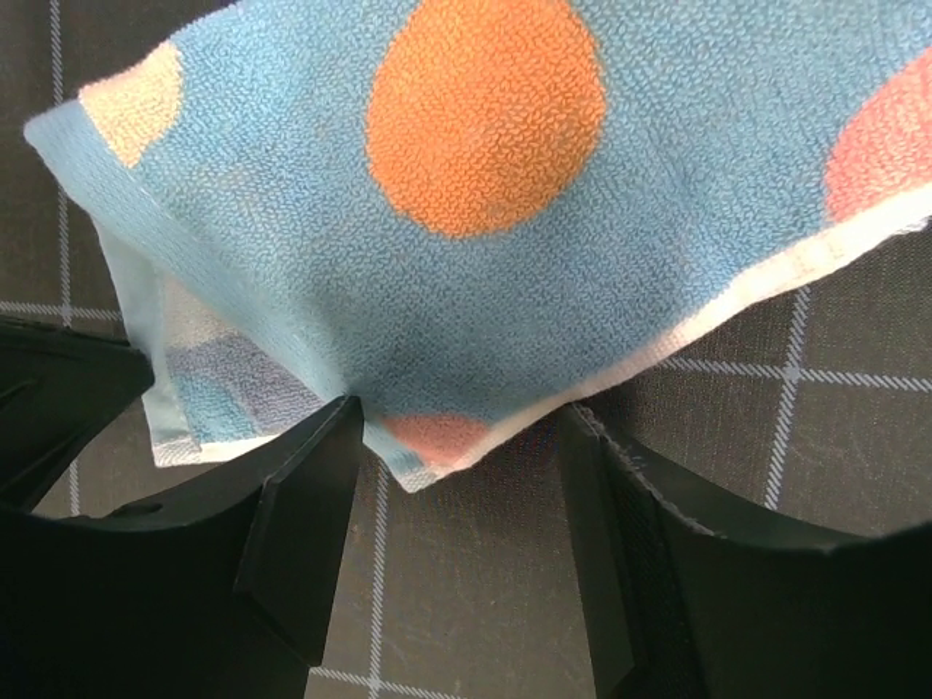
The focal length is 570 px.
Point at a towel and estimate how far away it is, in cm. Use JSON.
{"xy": [452, 211], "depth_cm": 12.4}
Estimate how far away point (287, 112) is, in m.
0.123
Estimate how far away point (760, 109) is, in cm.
11.2
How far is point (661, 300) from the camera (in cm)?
12.4
